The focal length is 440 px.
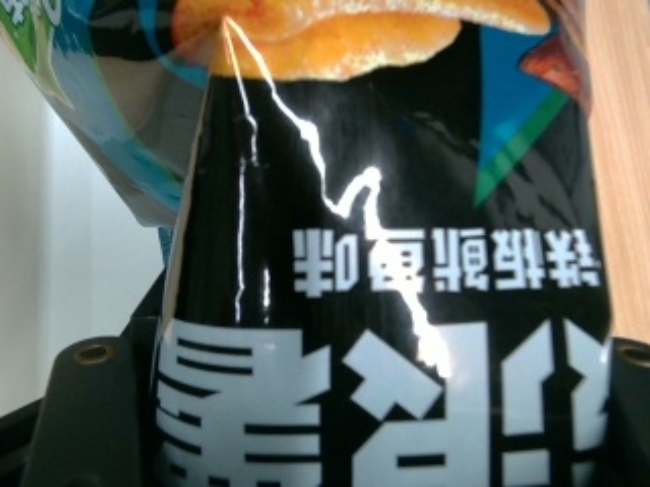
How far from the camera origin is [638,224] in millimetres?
356

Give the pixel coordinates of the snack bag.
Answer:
(395, 232)

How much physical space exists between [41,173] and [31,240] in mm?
31

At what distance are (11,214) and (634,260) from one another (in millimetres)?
402

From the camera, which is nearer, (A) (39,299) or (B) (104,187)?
(A) (39,299)

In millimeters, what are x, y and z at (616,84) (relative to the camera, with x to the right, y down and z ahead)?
(240, -132, 379)

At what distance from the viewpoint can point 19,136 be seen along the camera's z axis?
0.581 ft

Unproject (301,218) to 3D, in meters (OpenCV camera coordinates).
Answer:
(-0.003, -0.003, 0.054)

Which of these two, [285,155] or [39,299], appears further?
[39,299]

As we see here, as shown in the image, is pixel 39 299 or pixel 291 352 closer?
pixel 291 352

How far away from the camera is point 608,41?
1.267 ft

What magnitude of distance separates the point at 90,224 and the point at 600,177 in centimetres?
35.3

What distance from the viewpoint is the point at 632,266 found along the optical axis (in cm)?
34.4

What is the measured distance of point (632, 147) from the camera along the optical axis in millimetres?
371

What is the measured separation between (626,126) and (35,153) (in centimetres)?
42.0

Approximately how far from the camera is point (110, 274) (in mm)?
193

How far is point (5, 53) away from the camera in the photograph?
0.168 metres

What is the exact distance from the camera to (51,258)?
0.183m
